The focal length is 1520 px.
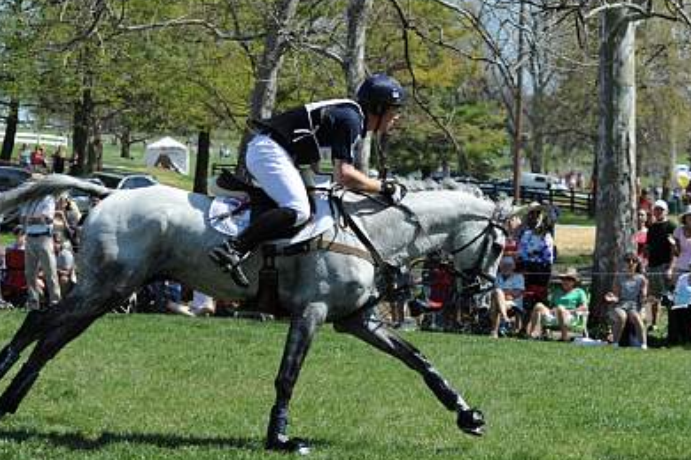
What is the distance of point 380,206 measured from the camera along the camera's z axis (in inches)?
434

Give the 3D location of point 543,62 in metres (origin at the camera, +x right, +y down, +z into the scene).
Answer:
(3.53, -2.99, 27.33)

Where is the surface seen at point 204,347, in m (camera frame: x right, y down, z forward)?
(-1.62, 1.36, 17.38)

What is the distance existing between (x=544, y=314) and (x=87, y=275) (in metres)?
12.8

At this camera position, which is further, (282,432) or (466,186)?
(466,186)

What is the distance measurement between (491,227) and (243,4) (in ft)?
50.6

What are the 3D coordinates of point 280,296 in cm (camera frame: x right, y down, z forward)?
(-46, 47, 1070)

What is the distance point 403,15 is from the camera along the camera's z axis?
23.3 meters

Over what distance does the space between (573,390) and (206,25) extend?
11947 mm

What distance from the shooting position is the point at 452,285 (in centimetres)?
2208

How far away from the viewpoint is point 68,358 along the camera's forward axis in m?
15.7

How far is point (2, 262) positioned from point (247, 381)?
1164 centimetres

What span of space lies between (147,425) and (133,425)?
4.3 inches

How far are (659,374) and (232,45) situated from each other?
894 inches

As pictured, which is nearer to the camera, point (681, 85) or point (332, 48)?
point (332, 48)

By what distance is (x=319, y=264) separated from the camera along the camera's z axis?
10.6 meters

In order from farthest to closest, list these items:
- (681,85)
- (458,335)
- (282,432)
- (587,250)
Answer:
(681,85) → (587,250) → (458,335) → (282,432)

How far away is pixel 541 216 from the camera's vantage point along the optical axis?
23.1m

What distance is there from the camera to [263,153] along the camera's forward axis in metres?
10.4

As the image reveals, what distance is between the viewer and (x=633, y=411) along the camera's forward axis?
502 inches

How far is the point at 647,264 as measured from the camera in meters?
25.1

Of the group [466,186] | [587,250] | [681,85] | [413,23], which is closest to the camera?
[466,186]

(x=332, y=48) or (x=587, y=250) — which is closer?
(x=332, y=48)
